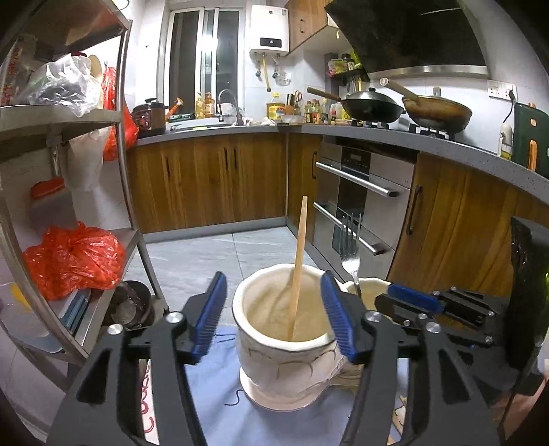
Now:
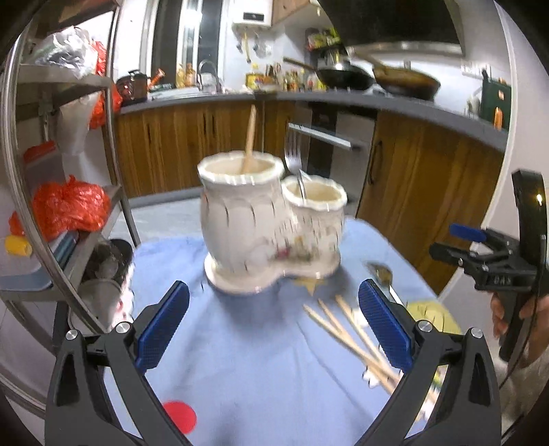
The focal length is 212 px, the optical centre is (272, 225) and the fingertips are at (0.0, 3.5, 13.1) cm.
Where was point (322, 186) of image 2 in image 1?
[375, 284]
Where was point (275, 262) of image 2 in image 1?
[325, 383]
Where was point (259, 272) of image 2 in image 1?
[306, 394]
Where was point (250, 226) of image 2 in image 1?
[305, 379]
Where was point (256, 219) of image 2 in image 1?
[313, 372]
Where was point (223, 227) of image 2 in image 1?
[272, 380]
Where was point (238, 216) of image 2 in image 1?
[292, 374]
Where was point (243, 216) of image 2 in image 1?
[298, 373]
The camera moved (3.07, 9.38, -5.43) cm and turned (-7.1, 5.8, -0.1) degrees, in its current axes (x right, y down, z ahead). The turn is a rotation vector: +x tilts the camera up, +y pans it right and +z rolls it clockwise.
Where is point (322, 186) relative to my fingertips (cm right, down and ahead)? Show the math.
Same point in image 1: (375, 284)
Lens distortion: too large to triangulate
Estimated depth ≈ 26.8 cm
Right of the camera ≈ 6.6 cm
Down from the camera ≈ -5.1 cm
Offset = (right, down, depth) - fingertips = (6.6, -5.1, 26.8) - (0.0, 3.5, 13.1) = (6.6, -8.6, 13.7) cm
Would closing now pinch that exact spot? no
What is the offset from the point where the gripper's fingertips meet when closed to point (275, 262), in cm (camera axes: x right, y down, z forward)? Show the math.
Same point in image 1: (325, 383)
Lens distortion: too large to triangulate
Estimated depth ≈ 24.0 cm
Right of the camera = (x - centre x) × depth / focal length = (275 - 272) × 24.0 / 212 = 0.3 cm
Down from the camera = (y - centre y) × depth / focal length = (262 - 225) × 24.0 / 212 = 4.2 cm
Offset = (right, down, depth) - fingertips = (0.3, 4.2, 24.0) - (0.0, 3.5, 13.1) = (0.3, 0.7, 10.9) cm
Would closing now pinch that exact spot? no
